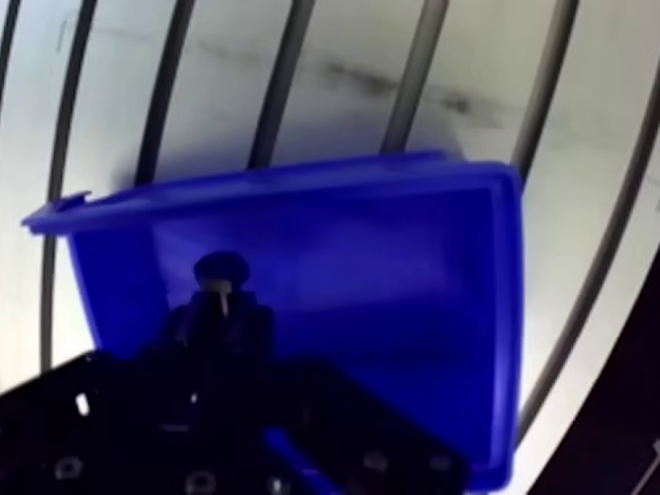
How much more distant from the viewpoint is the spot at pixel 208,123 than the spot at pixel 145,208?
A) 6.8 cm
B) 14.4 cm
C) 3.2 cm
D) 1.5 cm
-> A) 6.8 cm
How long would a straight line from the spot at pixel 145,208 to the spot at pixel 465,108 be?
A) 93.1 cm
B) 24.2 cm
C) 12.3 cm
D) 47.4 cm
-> C) 12.3 cm
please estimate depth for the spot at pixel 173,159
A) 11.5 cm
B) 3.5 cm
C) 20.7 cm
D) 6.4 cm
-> C) 20.7 cm
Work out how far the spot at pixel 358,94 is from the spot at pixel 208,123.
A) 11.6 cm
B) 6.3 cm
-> B) 6.3 cm
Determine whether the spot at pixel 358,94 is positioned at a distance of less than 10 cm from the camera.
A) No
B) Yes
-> A) No
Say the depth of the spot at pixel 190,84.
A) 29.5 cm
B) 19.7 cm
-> B) 19.7 cm
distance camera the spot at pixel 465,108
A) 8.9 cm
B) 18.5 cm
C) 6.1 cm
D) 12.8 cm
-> B) 18.5 cm
